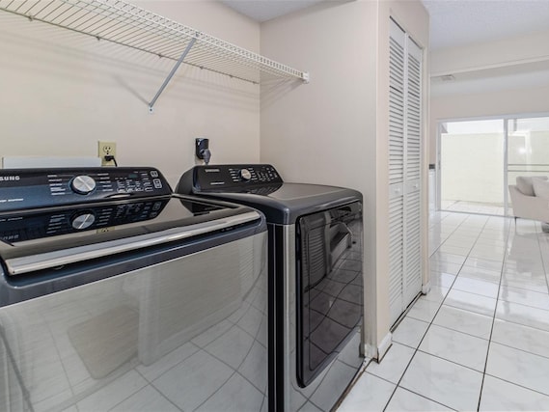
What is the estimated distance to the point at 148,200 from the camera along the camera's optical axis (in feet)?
4.16

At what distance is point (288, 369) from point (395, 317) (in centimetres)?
119

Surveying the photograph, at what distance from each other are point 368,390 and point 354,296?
453 millimetres

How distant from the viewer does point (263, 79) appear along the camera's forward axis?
84.0 inches

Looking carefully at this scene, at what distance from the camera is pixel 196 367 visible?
86 centimetres

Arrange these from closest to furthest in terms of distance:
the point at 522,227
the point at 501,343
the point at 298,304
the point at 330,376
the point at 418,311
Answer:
the point at 298,304 → the point at 330,376 → the point at 501,343 → the point at 418,311 → the point at 522,227

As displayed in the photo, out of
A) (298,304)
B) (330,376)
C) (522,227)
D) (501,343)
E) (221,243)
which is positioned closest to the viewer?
(221,243)

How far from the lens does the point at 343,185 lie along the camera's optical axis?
1793 millimetres

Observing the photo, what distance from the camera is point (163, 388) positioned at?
0.78m

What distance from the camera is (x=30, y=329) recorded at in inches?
22.3

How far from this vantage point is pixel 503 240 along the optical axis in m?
4.42

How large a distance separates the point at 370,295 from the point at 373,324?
0.16 m

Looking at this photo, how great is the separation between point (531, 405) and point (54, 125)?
2.33m

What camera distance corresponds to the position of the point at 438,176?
6829mm

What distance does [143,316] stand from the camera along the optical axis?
73 centimetres

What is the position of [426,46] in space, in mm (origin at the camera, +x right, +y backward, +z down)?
(1133, -2428, -1185)

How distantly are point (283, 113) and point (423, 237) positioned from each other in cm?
146

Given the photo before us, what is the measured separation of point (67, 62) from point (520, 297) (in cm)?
329

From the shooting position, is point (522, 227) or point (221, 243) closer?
point (221, 243)

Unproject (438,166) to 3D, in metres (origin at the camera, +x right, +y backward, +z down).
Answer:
(3.42, -6.80, -0.82)

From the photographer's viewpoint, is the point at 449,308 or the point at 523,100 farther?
the point at 523,100

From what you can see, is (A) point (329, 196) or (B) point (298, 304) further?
(A) point (329, 196)

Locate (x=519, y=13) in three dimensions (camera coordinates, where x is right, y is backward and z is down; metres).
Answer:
(1.92, -2.56, -1.50)
